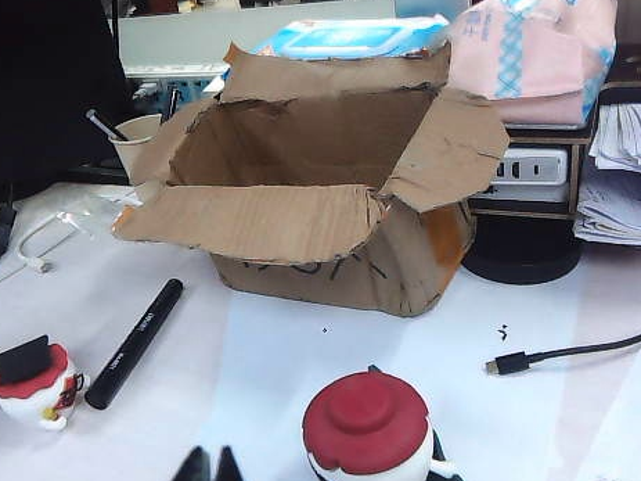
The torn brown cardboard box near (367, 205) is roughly 19.8cm across.
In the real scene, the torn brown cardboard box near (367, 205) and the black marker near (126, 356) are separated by 22.7cm, point to point.
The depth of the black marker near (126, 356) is 48.2cm.
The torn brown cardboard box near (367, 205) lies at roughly 38.6cm from the camera.
